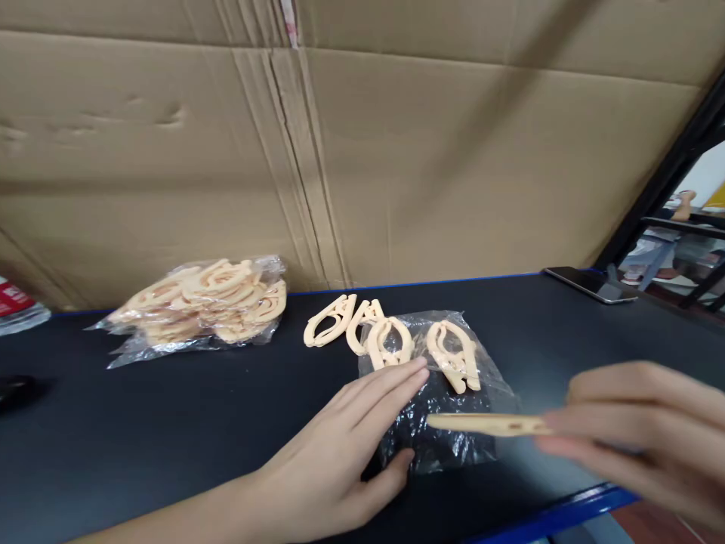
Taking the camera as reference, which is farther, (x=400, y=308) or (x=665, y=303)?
(x=400, y=308)

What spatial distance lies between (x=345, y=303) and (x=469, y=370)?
0.229 meters

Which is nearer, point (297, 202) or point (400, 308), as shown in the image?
point (297, 202)

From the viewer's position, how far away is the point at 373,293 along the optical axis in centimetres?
64.7

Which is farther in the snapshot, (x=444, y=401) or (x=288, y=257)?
(x=288, y=257)

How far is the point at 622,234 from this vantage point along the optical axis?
42.9cm

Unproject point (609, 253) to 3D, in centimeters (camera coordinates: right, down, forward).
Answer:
(58.3, -5.9, 46.5)

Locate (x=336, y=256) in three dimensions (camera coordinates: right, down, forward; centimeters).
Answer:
(-4.2, -3.6, 44.4)

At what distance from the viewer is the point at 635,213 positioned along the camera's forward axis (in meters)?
0.396

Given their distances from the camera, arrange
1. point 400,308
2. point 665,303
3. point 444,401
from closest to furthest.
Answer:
point 444,401
point 665,303
point 400,308

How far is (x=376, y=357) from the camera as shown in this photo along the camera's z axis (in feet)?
0.976

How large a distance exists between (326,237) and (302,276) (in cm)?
11.5

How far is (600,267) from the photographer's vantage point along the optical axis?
49.0 cm

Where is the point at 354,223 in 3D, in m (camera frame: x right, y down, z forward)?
(-0.011, -0.105, 0.401)

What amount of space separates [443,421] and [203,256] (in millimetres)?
453

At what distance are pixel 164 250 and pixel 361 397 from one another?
42.6 centimetres

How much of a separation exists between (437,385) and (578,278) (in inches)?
20.34

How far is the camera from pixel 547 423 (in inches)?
3.91

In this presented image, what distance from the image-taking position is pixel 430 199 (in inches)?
15.09

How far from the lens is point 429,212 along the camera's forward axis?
398 mm

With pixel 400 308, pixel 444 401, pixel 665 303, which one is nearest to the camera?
pixel 444 401

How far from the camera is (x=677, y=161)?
31.8cm

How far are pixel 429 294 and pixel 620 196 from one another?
506 millimetres
